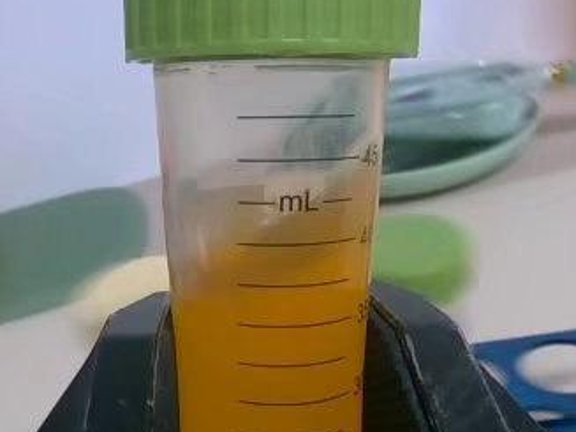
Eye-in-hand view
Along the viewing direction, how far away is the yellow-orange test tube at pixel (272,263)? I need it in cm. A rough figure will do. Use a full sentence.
The distance from the camera to the yellow-orange test tube at pixel (272,263) is 8 cm.
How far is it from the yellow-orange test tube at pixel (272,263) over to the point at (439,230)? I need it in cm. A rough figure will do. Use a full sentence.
The distance separating the yellow-orange test tube at pixel (272,263) and the point at (439,230) is roughly 12 cm.
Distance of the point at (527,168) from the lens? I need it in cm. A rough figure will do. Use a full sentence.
From where the picture was taken, the point at (527,168) is about 49 cm away.
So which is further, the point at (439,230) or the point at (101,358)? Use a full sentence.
Of the point at (439,230) and the point at (101,358), the one with the larger depth is the point at (439,230).
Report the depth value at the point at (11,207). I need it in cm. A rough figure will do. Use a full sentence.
The point at (11,207) has a depth from the camera of 61 cm.
